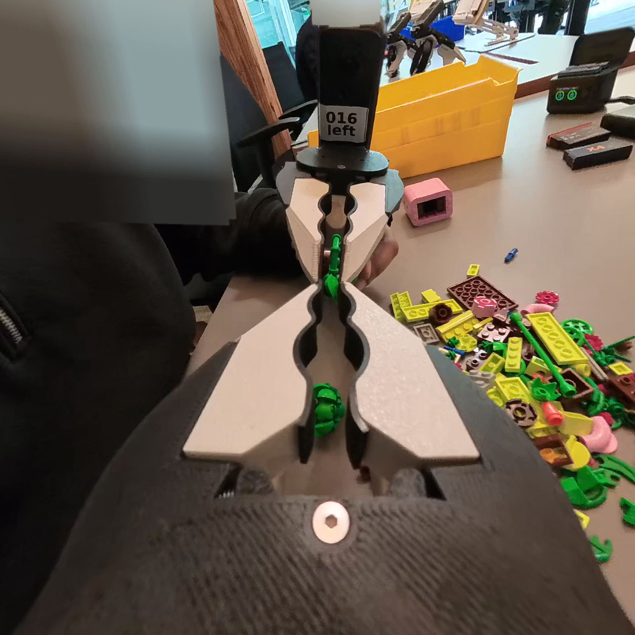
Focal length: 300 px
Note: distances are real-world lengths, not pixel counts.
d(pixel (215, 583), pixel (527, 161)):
20.6 in
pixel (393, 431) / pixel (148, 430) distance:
2.2 in
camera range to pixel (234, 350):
3.7 in
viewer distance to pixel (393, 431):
2.7 in
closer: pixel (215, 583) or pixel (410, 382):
pixel (215, 583)
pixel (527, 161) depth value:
15.5 in
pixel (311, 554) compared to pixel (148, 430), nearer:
pixel (311, 554)
